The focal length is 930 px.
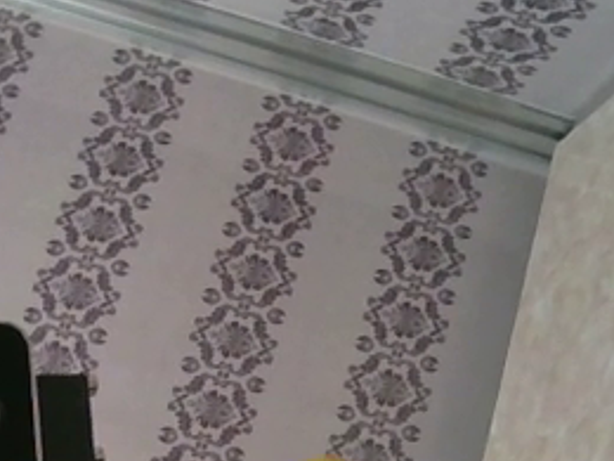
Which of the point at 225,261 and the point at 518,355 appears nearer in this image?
the point at 518,355

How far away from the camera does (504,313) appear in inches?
31.03

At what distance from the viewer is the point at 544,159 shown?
2.730ft

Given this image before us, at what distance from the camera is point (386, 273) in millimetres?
799

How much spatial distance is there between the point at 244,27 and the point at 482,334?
32.5 centimetres

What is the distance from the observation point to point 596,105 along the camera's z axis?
2.542 feet

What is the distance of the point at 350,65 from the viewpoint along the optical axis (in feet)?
2.69

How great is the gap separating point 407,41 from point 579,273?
0.808 feet

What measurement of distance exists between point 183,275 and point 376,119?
8.62 inches

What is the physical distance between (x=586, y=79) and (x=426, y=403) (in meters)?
0.28

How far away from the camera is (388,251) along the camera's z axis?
80.5cm

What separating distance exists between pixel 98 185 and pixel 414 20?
28.3 cm

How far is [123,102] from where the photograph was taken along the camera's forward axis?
80.0 centimetres

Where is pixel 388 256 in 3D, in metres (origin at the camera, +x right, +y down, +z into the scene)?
(0.066, 0.023, 0.804)

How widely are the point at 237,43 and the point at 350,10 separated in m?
0.10

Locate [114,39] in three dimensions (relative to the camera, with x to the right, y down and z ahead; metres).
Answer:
(-0.168, -0.165, 0.815)

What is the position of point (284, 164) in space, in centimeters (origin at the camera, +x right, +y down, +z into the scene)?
(-2.1, -5.5, 81.1)

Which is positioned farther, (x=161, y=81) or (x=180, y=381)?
(x=161, y=81)

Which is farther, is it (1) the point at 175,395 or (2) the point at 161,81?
(2) the point at 161,81

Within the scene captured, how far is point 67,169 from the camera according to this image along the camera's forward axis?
2.537 ft

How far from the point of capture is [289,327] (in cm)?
77.0
